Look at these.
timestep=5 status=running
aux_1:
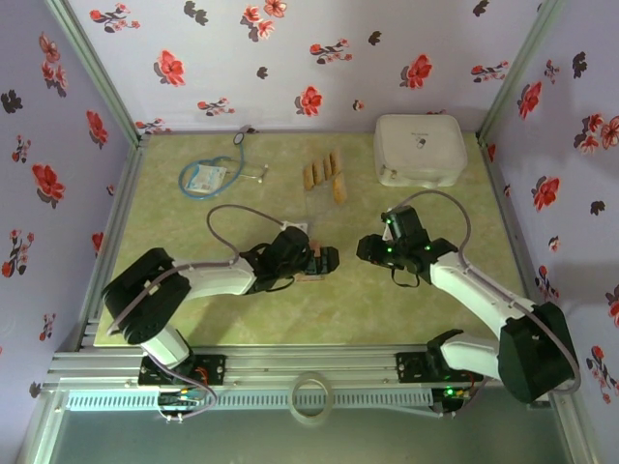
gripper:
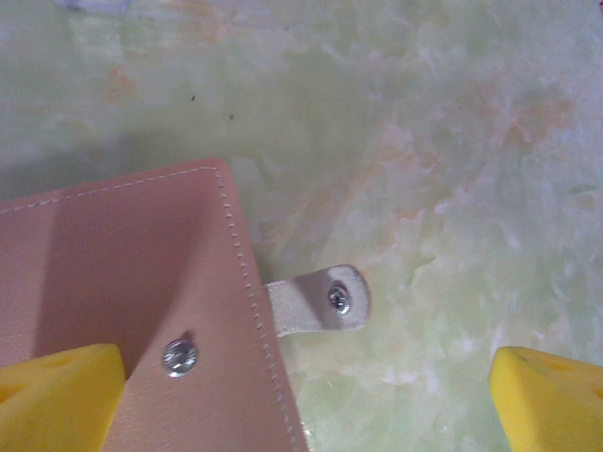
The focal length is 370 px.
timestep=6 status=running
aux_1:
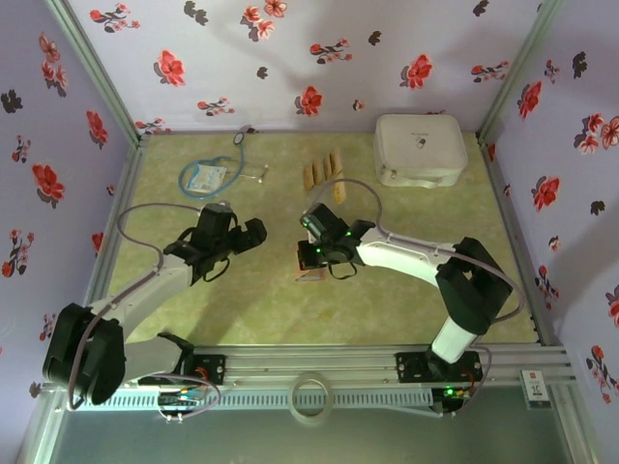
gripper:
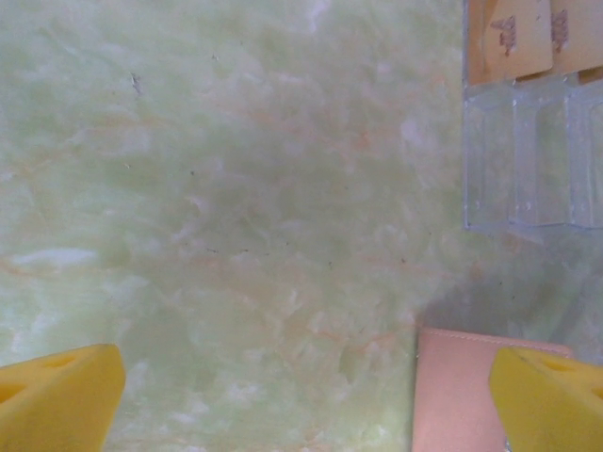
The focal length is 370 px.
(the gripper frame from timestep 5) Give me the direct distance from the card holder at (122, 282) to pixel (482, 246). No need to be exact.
213 millimetres.

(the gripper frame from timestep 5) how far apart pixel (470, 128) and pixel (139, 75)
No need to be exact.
210 millimetres.

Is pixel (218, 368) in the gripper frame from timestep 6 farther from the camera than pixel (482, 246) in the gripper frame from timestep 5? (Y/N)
N.

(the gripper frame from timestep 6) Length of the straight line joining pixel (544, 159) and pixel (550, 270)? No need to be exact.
95 millimetres.

